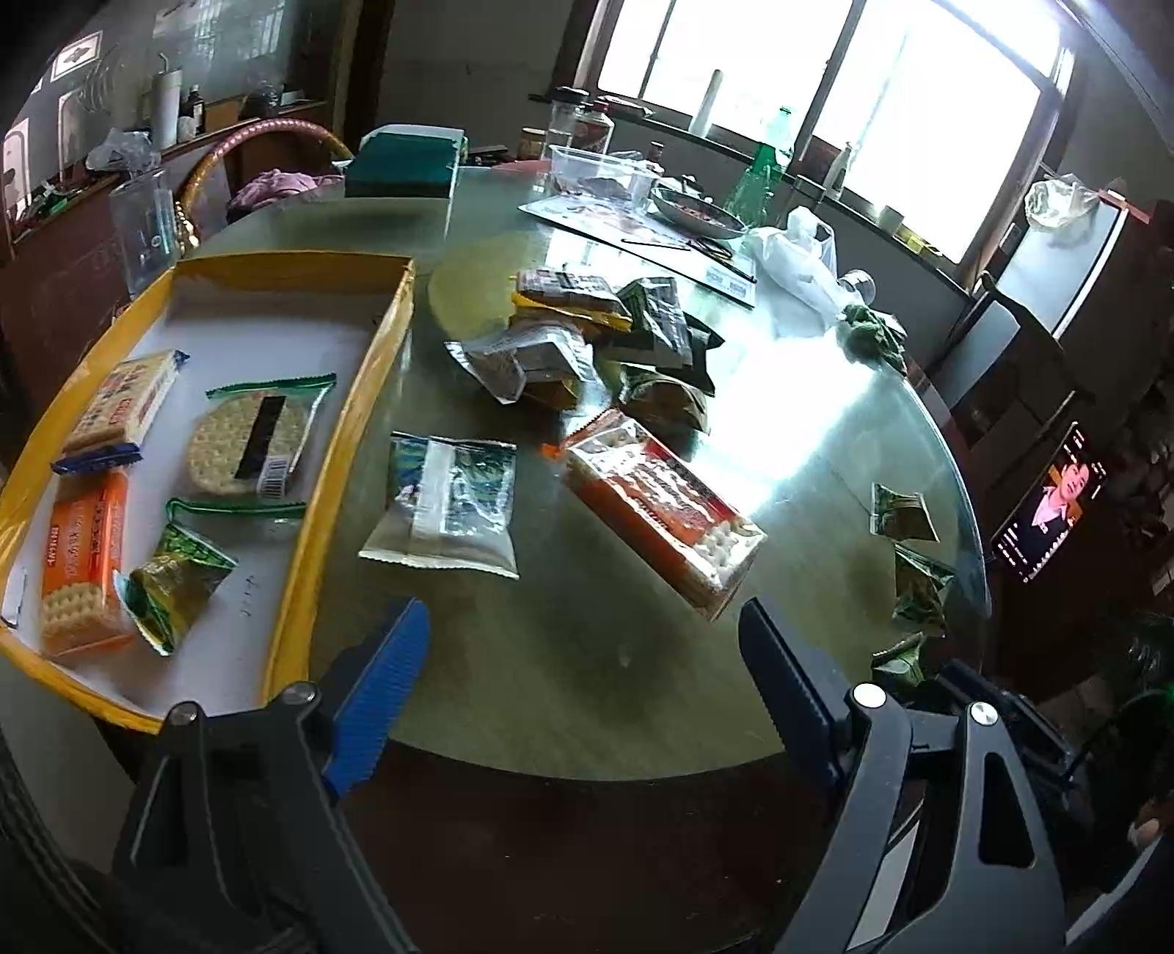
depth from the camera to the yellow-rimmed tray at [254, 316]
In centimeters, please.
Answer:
About 25 centimeters
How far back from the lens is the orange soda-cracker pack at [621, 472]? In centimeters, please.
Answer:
About 23 centimeters
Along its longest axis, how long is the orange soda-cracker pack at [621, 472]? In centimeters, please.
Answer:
About 11 centimeters
